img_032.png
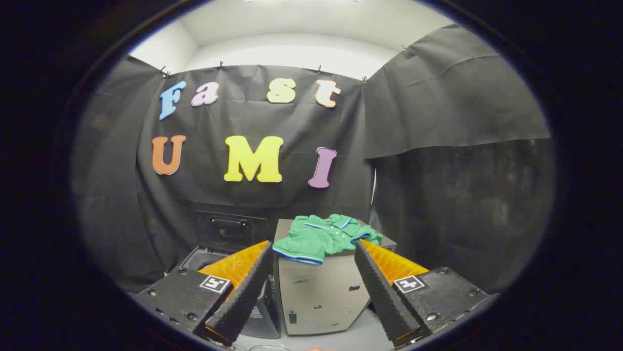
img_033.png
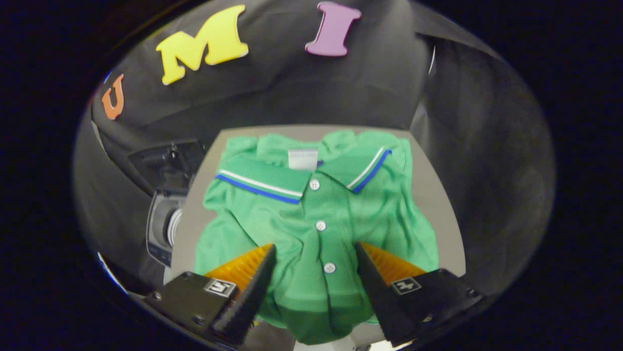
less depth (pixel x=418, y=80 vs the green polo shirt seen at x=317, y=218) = green polo shirt seen at x=317, y=218
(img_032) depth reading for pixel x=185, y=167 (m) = 0.83
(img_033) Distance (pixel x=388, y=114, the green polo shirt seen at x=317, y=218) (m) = 0.59
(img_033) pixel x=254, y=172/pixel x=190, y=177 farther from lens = pixel x=190, y=177
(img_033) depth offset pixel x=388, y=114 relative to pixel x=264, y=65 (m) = 0.14
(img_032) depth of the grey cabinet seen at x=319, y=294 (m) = 0.36
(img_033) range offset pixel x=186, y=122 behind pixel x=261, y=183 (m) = 0.36
